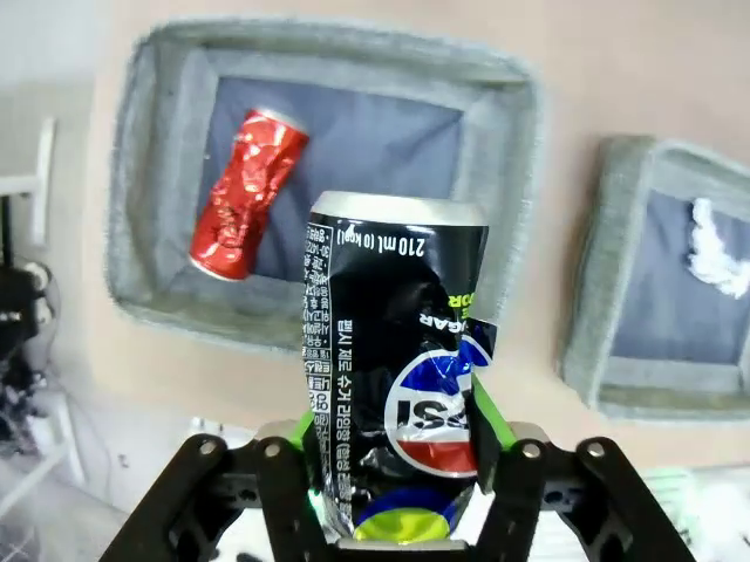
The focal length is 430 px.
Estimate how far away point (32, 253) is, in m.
1.261
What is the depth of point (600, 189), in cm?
30.8
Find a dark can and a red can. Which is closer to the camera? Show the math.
Dark can: at (391, 262), depth: about 10.2 cm
Red can: at (270, 141), depth: about 27.5 cm
Compare the depths: 10.2 < 27.5
Closer to the camera: dark can
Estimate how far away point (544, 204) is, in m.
0.331
